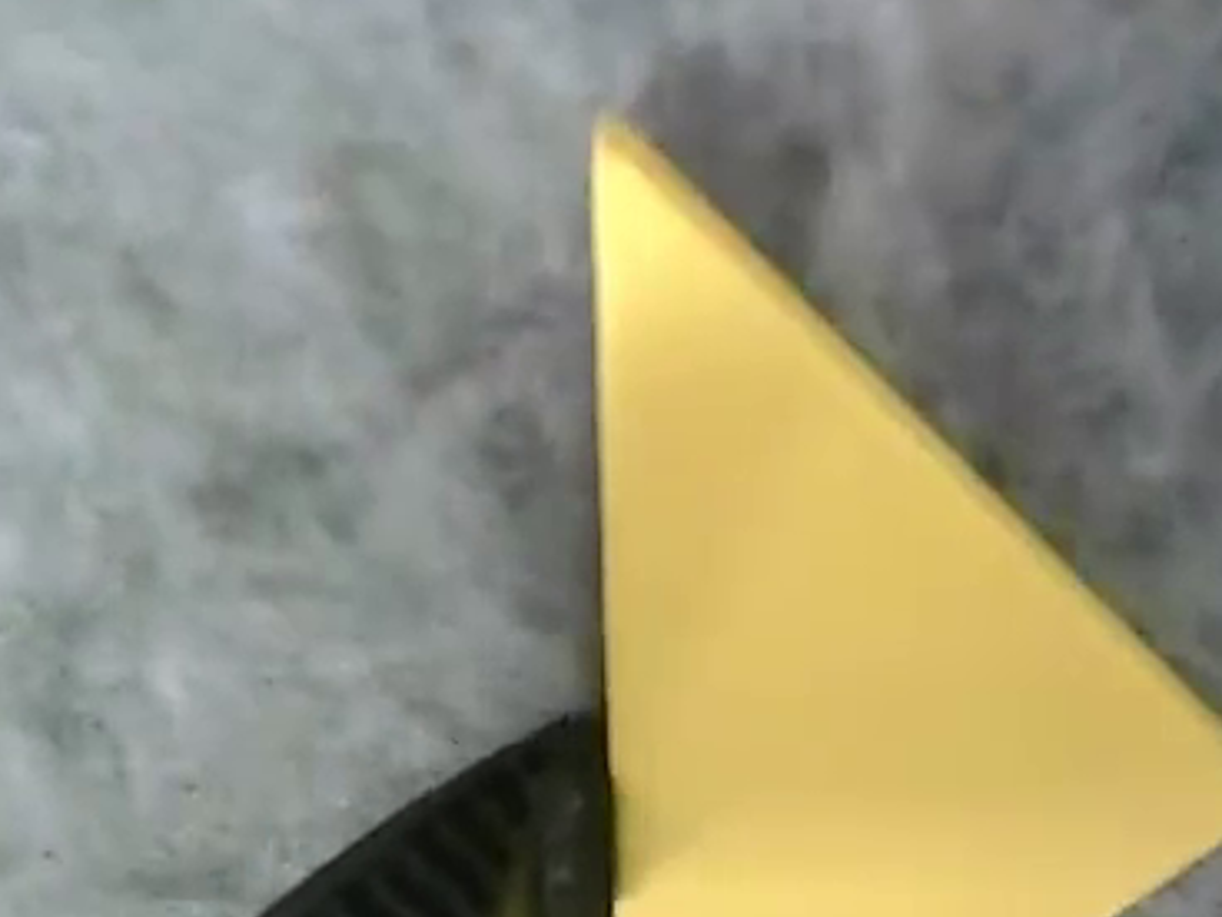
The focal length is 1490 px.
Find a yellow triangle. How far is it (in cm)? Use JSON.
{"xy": [901, 759], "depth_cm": 11.1}
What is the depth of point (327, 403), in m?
0.109
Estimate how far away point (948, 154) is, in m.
0.099
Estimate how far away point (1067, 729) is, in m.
0.110
